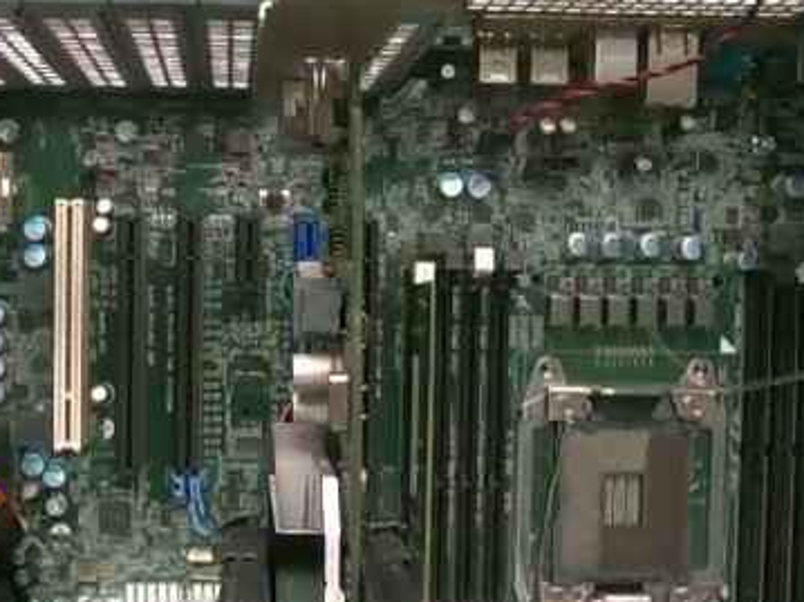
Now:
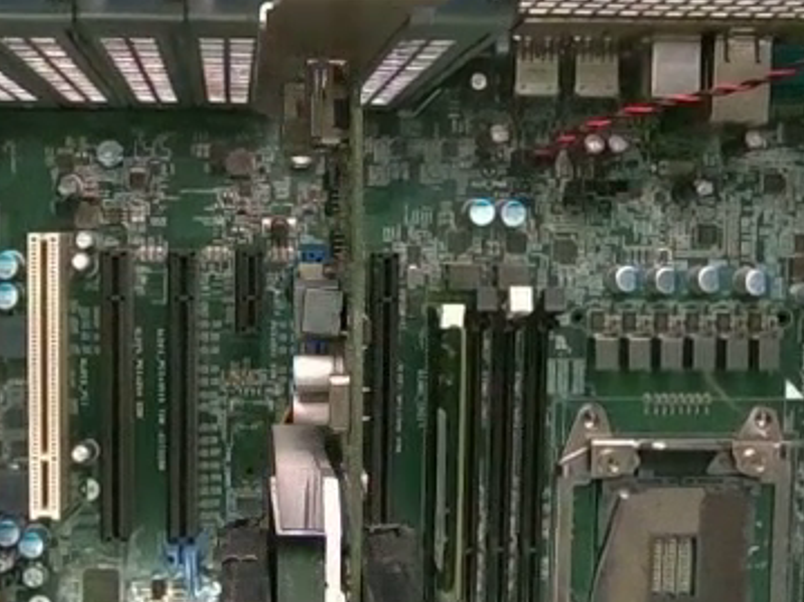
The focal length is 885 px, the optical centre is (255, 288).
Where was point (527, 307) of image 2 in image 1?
[490, 266]
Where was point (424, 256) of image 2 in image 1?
[401, 224]
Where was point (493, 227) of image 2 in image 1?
[462, 198]
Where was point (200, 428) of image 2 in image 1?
[203, 374]
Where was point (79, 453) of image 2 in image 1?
[98, 394]
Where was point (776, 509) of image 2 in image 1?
[713, 451]
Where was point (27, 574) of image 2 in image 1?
[50, 503]
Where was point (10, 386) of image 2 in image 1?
[37, 335]
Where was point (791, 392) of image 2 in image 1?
[725, 347]
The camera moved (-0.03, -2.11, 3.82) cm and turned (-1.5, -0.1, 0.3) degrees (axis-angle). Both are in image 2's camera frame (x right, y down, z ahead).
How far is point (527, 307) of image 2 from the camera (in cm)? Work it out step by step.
Same point in image 1: (490, 266)
Lens distortion: small
With the camera's turn undone = (490, 266) rotated by (1.5, 0.1, -0.3) degrees = (492, 242)
Disparity in y = 242 − 307 = -65 px
Pixels from centre = 242 − 288 = -46 px
Depth = (focal length × move down − pixels from centre × move ahead) ÷ disparity = (885 × (-2.11) − (-46) × 3.82) ÷ (-65) = (-1867.35 − (-175.72)) ÷ (-65) = -1691.63 ÷ (-65) = 26.0 cm
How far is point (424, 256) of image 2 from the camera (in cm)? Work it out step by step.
Same point in image 1: (401, 224)
Lens distortion: small
With the camera's turn undone = (401, 224) rotated by (1.5, 0.1, -0.3) degrees = (403, 200)
Disparity in y = 200 − 256 = -56 px
Pixels from centre = 200 − 288 = -88 px
Depth = (focal length × move down − pixels from centre × move ahead) ÷ disparity = (885 × (-2.11) − (-88) × 3.82) ÷ (-56) = (-1867.35 − (-336.16)) ÷ (-56) = -1531.19 ÷ (-56) = 27.3 cm
